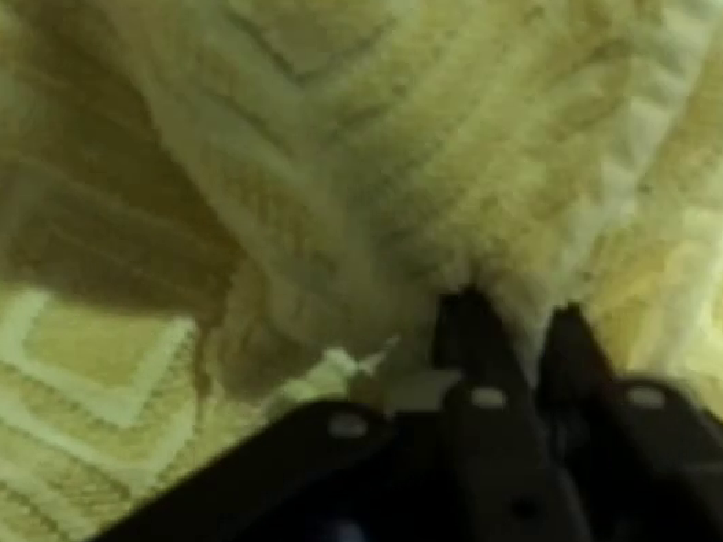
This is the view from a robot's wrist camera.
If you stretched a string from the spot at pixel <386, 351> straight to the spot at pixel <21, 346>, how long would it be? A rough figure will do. 59 mm
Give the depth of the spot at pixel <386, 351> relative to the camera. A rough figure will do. 159 mm
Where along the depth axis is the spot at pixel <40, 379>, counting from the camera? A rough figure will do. 163 mm
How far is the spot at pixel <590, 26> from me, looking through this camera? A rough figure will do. 151 mm
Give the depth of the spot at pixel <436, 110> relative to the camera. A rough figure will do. 151 mm
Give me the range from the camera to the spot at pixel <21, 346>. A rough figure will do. 162 mm
